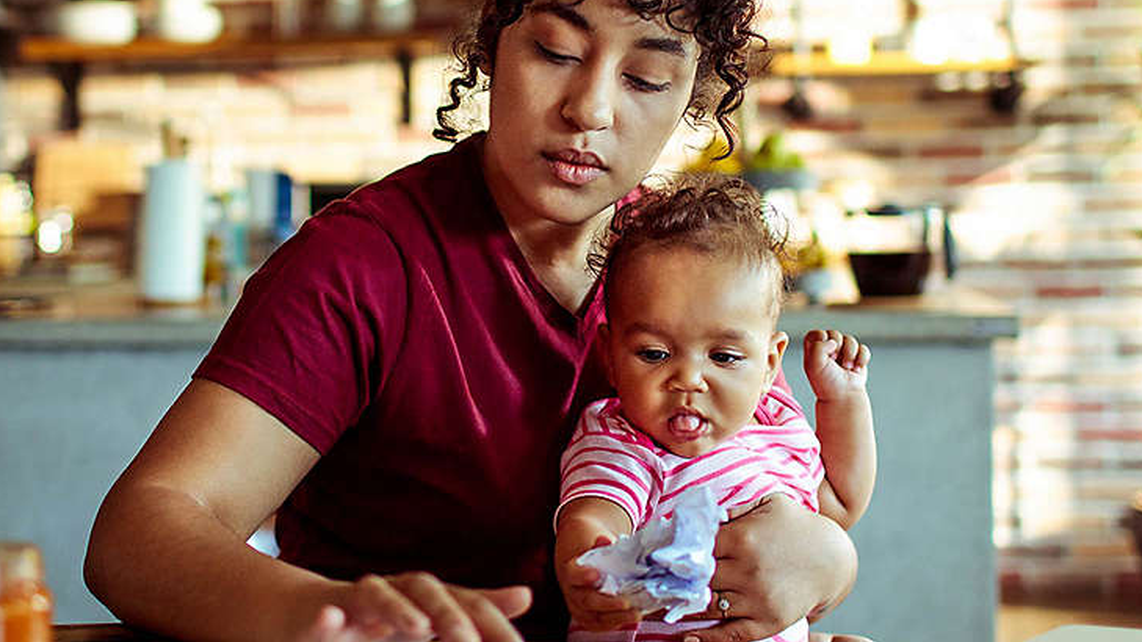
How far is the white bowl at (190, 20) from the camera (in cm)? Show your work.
Edges: (156, 22), (224, 22)
Physical size ≈ 22.3 cm
Size in the image = 224 − 156 = 68 px
Focal length ≈ 1480 px
Depth = focal length × physical size / size in the image = 1480 × 22.3 / 68 = 485.4 cm
